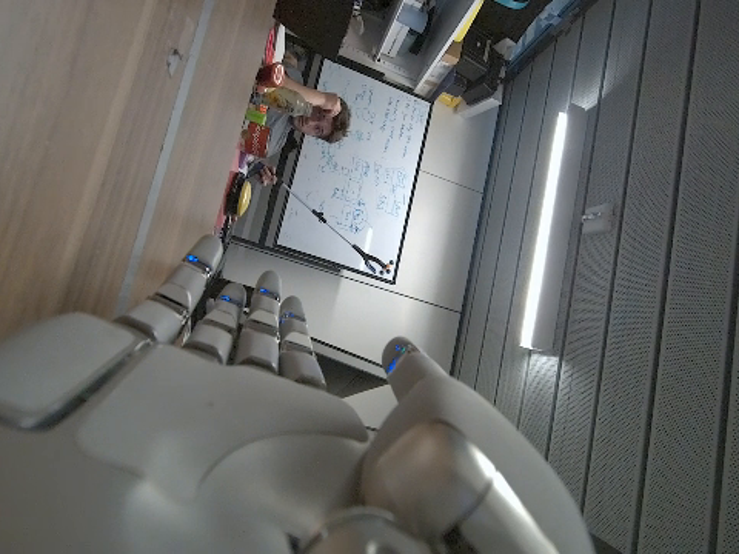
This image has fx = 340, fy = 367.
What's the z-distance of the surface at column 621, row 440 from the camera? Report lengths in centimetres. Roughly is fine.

146

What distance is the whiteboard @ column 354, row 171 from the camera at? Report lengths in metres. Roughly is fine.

2.19

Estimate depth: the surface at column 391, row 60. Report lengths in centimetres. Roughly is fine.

241

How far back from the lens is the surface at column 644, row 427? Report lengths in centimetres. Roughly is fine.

141

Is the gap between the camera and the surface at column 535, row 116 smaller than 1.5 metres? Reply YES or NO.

NO.

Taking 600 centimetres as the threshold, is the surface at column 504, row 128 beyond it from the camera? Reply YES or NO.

NO.

